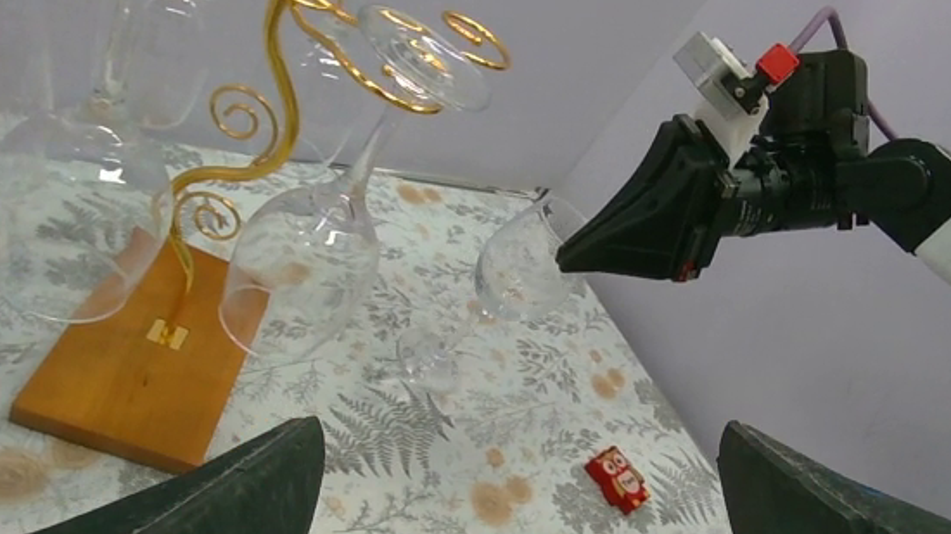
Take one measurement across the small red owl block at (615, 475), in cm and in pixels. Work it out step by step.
True size: about 6.8 cm
Opposite edges: (600, 455), (638, 507)
Apparent size = sqrt((638 - 600)^2 + (507 - 455)^2) = 64 px
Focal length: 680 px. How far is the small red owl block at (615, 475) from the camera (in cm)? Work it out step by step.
Depth = focal length * true size / apparent size = 680 * 6.8 / 64 = 72.2 cm
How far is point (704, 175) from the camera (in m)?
0.433
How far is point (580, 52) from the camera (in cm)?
91.2
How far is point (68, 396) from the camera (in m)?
0.452
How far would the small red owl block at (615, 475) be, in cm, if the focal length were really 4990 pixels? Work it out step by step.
Depth = focal length * true size / apparent size = 4990 * 6.8 / 64 = 530.2 cm
